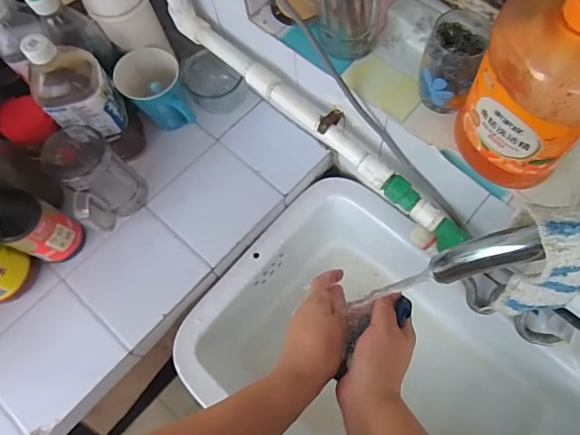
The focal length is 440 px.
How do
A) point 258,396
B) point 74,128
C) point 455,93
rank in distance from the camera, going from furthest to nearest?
1. point 74,128
2. point 455,93
3. point 258,396

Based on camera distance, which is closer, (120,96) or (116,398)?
(120,96)

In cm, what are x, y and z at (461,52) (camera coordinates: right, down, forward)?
(17.1, -16.3, 41.2)

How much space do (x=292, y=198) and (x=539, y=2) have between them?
45.7 centimetres

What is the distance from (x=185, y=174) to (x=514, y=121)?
0.509 meters

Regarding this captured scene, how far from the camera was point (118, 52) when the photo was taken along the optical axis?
67.5 cm

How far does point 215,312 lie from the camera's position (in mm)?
671

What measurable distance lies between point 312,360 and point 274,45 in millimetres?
468

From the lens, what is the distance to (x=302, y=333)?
0.413 metres

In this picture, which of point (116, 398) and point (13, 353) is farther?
point (116, 398)

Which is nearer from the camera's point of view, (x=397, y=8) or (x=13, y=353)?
(x=397, y=8)

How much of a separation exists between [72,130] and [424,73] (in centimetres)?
45.6

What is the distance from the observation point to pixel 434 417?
0.856m

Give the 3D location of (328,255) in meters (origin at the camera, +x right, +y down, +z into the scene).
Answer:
(0.082, 0.076, 0.873)

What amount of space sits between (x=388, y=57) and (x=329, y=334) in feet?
1.141

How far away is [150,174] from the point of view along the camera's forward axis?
0.720 metres

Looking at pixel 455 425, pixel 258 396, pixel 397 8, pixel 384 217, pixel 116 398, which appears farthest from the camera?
pixel 116 398

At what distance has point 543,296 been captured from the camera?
0.839ft

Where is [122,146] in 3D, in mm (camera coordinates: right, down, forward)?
(-253, -111, 722)

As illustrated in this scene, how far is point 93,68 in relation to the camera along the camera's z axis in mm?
590

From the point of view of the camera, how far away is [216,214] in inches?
27.46

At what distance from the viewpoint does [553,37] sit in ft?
0.950

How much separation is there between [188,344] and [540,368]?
0.572m
